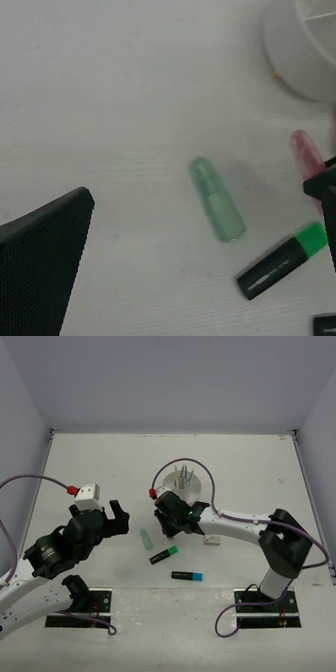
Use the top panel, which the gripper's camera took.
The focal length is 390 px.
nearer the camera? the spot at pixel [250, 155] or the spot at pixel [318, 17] spot at pixel [318, 17]
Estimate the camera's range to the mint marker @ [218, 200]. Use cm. 36.8
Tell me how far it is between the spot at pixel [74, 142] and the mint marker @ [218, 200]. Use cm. 14.2
